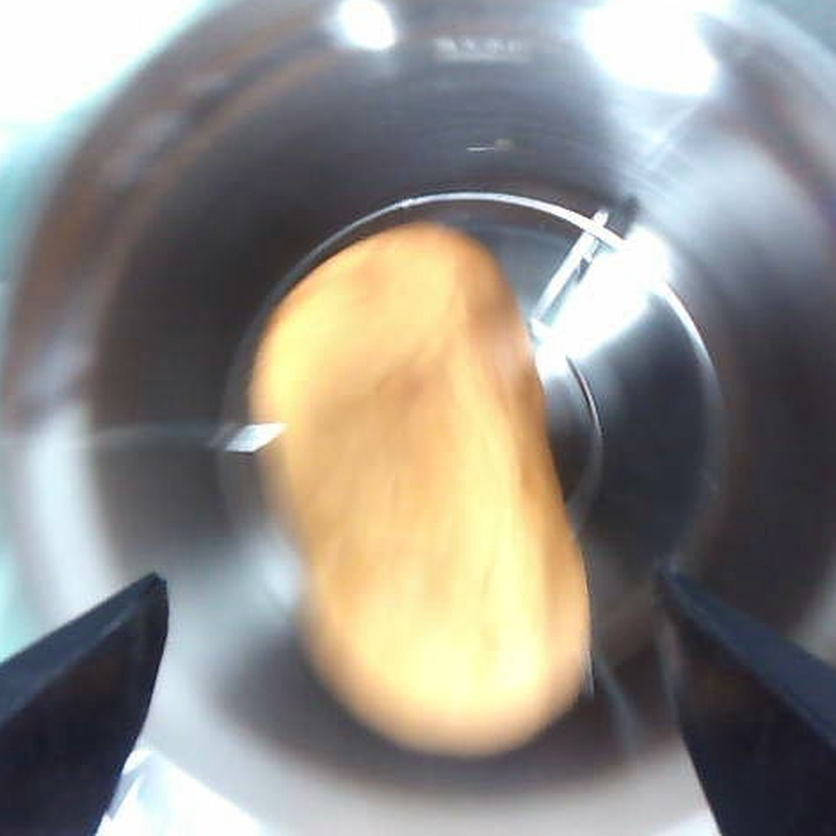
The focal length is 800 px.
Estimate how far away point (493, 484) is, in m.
0.134
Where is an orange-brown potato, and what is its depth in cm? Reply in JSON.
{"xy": [417, 493], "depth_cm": 13.6}
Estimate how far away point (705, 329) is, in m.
0.206
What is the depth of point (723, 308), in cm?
20.1
